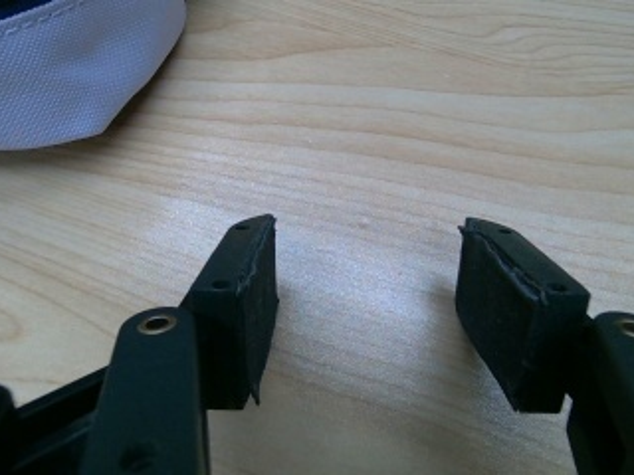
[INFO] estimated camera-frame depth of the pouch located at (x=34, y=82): 0.108 m
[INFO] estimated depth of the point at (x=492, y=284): 0.076 m
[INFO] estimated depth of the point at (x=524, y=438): 0.092 m
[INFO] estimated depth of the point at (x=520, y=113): 0.139 m
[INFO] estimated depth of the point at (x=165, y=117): 0.142 m
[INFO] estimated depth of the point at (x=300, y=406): 0.097 m
